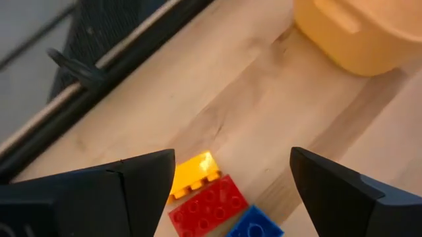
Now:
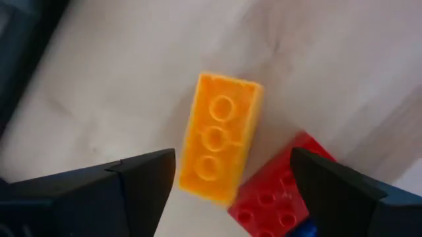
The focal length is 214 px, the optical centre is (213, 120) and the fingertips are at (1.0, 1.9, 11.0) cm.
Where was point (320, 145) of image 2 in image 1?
[238, 189]
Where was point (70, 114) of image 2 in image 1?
[87, 148]
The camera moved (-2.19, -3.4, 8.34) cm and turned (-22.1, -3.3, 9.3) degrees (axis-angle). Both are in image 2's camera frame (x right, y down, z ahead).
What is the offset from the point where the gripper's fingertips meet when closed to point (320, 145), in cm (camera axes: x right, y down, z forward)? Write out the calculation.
Match in image 1: (238, 189)
Lens distortion: small
Corrected for the turn = (238, 189) rotated by (22.1, 3.3, -9.3) degrees = (253, 99)
Parallax in x = 253 - 320 = -67 px
Pixels from centre = 253 - 213 = 40 px
Depth = (focal length * move right - pixels from centre * move ahead) / parallax = (214 * (-2.19) - 40 * 8.34) / (-67) = (-468.66 - 333.6) / (-67) = -802.26 / (-67) = 12.0 cm
Right of the camera = (x - centre x) * depth / focal length = (320 - 213) * 12.0 / 214 = 6.0 cm
Down from the camera = (y - centre y) * depth / focal length = (145 - 120) * 12.0 / 214 = 1.4 cm
Offset = (right, down, depth) - fingertips = (6.0, 1.4, 12.0) - (1.0, 1.9, 11.0) = (5.0, -0.5, 1.0) cm
Between the fingers? no
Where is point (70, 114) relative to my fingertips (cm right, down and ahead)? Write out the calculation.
Match in image 1: (87, 148)
Lens distortion: small
Corrected for the turn = (87, 148) rotated by (22.1, 3.3, -9.3) degrees = (102, 84)
Parallax in x = 102 - 70 = 32 px
Pixels from centre = 102 - 213 = -111 px
Depth = (focal length * move right - pixels from centre * move ahead) / parallax = (214 * (-2.19) - (-111) * 8.34) / 32 = (-468.66 - (-925.74)) / 32 = 457.08 / 32 = 14.3 cm
Right of the camera = (x - centre x) * depth / focal length = (70 - 213) * 14.3 / 214 = -9.6 cm
Down from the camera = (y - centre y) * depth / focal length = (114 - 120) * 14.3 / 214 = -0.4 cm
Offset = (right, down, depth) - fingertips = (-9.6, -0.4, 14.3) - (1.0, 1.9, 11.0) = (-10.6, -2.3, 3.3) cm
Between the fingers? no
